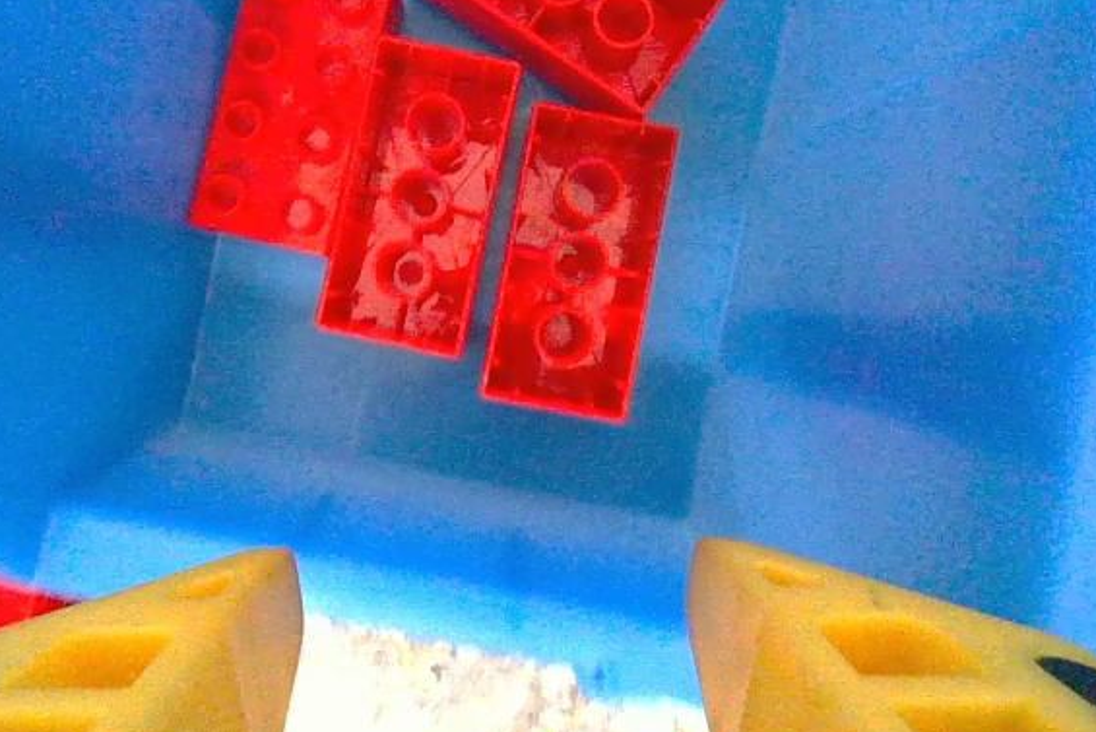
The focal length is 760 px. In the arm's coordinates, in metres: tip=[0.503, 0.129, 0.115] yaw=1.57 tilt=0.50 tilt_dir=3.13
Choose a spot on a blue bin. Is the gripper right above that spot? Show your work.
Blue bin: at (107, 395)
Spot straight below the gripper: (491, 463)
Gap right in the image ≈ -0.073 m
Gap up in the image ≈ 0.021 m
Image right, in the arm's axes = (cos(yaw), sin(yaw)) = (cos(1.57), sin(1.57)) = (0.001, 1.000)
Image up, in the arm's axes = (-sin(yaw), cos(yaw)) = (-1.000, 0.001)
Move = gap right * image right + gap up * image up = -0.073 * (0.001, 1.000) + 0.021 * (-1.000, 0.001) = (-0.021, -0.073) m
Target = tip + move = (0.503, 0.129) + (-0.021, -0.073) = (0.482, 0.056) m
Distance to move = sqrt((-0.021)^2 + (-0.073)^2) = 0.076 m
Lined up (within 0.02 m)? 0.076 >= 0.02, so no
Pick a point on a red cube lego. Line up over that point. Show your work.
Red cube lego: at (421, 181)
Spot straight below the gripper: (491, 463)
Gap right in the image ≈ -0.014 m
Gap up in the image ≈ 0.064 m
Image right, in the arm's axes = (cos(yaw), sin(yaw)) = (cos(1.57), sin(1.57)) = (0.001, 1.000)
Image up, in the arm's axes = (-sin(yaw), cos(yaw)) = (-1.000, 0.001)
Move = gap right * image right + gap up * image up = -0.014 * (0.001, 1.000) + 0.064 * (-1.000, 0.001) = (-0.064, -0.014) m
Target = tip + move = (0.503, 0.129) + (-0.064, -0.014) = (0.439, 0.115) m
Distance to move = sqrt((-0.064)^2 + (-0.014)^2) = 0.066 m
Lined up to begin with (within 0.02 m)? 0.066 >= 0.02, so no
